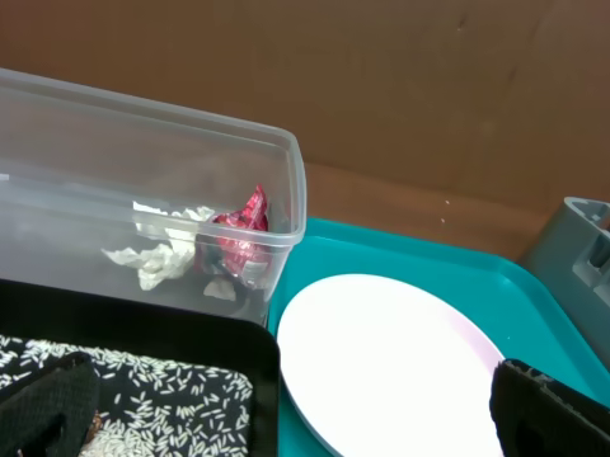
[request] Need depth of point <170, 257> from the camera.
[reply] ~0.264 meters.
[request] Let me check the distance from point <601, 273> to the wrapper located at <242, 235>.
[reply] ~0.381 meters.
[request] What is the distance between the camera and point <601, 273>?
[reply] ~0.419 meters.
[request] does the wrapper located at <242, 235> sit further than 0.36 meters away from the lens
(Y/N)
[reply] N.
[request] I want to know how far the tissue located at <159, 259> is from the camera.
[reply] ~0.265 meters.
[request] Identify whichever of point <545, 158> and point <407, 415> lies farther from the camera.
[reply] Point <545, 158>.
